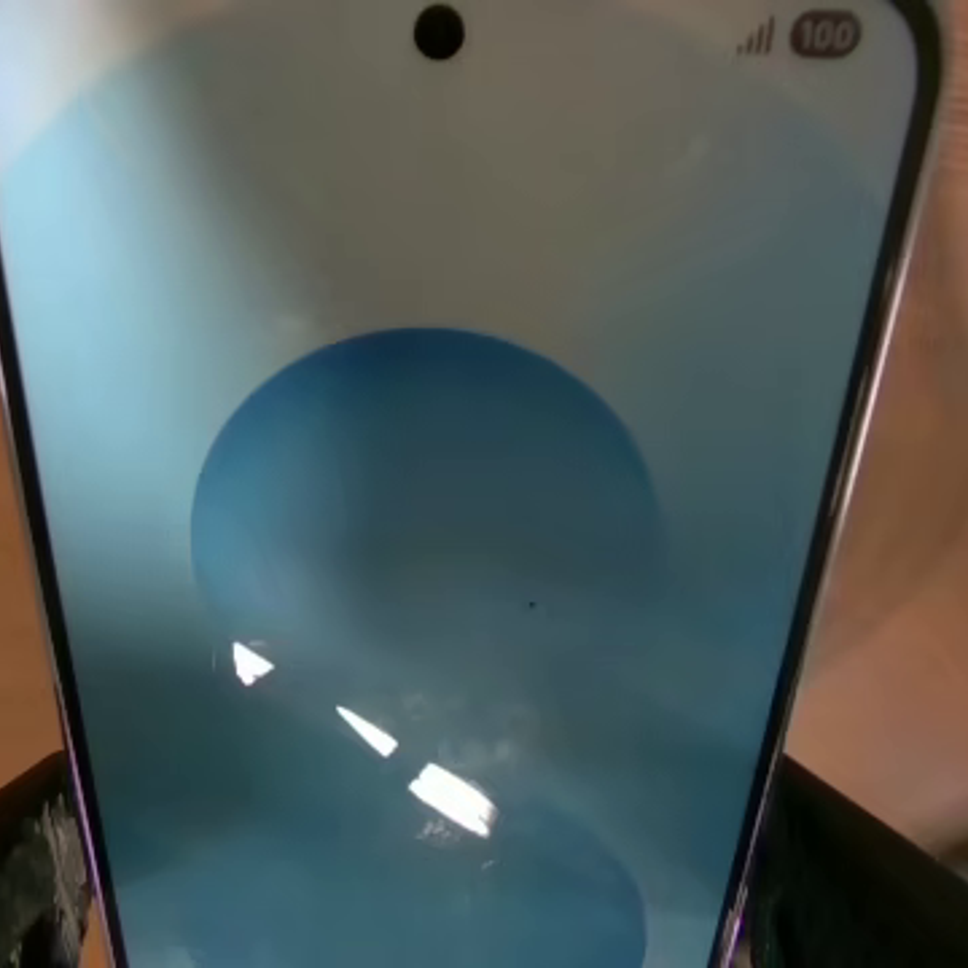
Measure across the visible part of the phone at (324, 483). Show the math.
Physical size ~ 7.1 cm
Opposite edges: (20, 483), (845, 483)
Apparent size = 845 - 20 = 825 px
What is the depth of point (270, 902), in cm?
9.3
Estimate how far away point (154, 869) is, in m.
0.091
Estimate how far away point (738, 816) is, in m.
0.089
